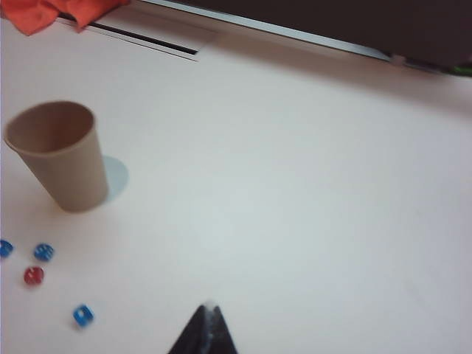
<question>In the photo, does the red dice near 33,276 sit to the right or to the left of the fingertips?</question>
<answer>left</answer>
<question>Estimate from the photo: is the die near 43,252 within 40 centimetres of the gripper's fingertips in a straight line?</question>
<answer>yes</answer>
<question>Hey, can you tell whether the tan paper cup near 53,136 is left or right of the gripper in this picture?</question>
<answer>left</answer>
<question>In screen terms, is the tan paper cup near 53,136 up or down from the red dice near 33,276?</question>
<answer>up</answer>
